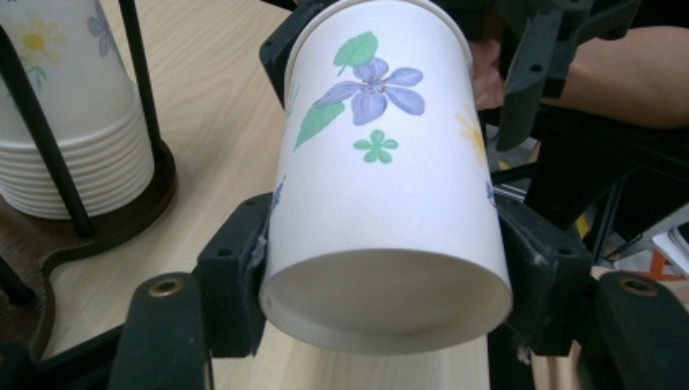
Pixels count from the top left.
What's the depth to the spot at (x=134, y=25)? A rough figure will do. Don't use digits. seventeen centimetres
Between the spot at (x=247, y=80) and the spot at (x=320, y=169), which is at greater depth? the spot at (x=247, y=80)
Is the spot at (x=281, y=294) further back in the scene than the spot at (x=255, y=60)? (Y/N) N
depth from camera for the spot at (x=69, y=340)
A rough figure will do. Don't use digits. sixteen centimetres
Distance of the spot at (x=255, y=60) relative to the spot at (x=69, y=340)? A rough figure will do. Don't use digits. twenty-nine centimetres
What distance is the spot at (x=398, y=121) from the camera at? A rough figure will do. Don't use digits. seven centimetres
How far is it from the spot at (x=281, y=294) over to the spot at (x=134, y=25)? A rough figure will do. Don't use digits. sixteen centimetres
